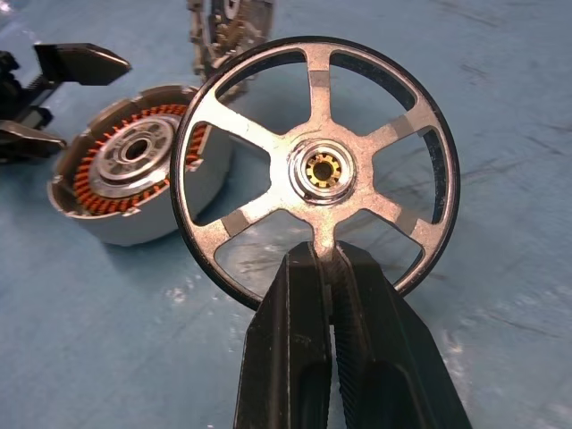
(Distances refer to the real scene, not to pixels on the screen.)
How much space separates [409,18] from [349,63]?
15.5 centimetres

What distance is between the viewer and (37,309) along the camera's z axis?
191mm

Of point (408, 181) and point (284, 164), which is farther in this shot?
point (408, 181)

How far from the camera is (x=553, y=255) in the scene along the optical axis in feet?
0.426

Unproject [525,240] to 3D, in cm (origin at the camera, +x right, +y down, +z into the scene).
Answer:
(9.4, 1.0, 13.5)

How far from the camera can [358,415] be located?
0.215ft

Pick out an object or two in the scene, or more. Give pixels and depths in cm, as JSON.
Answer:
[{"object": "hub", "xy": [319, 169], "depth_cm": 9.9}]

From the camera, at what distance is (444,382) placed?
0.195 feet

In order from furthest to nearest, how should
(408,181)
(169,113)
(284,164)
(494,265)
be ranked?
(169,113) > (408,181) > (494,265) > (284,164)

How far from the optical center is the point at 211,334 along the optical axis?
0.154 m

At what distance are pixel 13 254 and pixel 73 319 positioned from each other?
77 mm

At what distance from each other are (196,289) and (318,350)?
115 millimetres

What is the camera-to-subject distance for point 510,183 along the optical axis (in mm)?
148

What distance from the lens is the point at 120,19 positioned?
1.202 feet

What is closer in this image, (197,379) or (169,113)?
(197,379)

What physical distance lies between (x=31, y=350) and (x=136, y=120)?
0.135 m

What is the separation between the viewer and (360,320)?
0.067 m

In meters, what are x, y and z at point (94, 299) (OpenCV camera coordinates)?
(-0.099, 0.045, 0.184)
